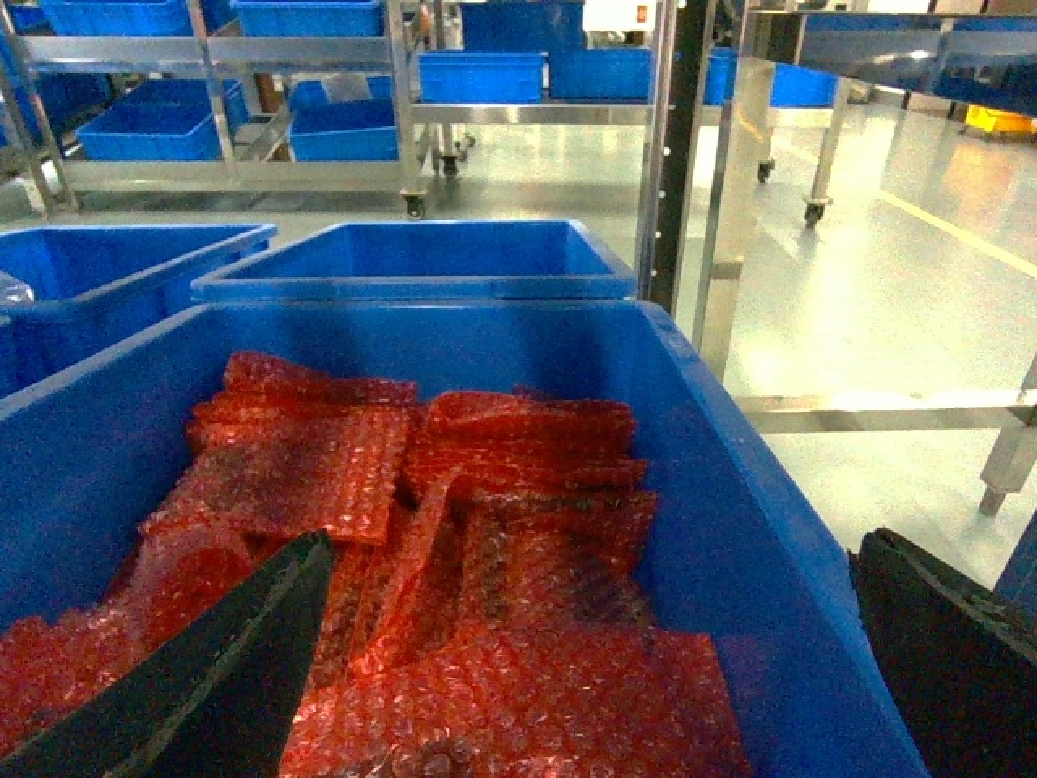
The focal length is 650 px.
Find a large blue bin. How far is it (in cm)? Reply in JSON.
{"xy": [386, 260], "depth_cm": 93.4}
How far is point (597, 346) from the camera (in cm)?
49.1
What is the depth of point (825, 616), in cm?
17.4
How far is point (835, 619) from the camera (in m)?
0.17
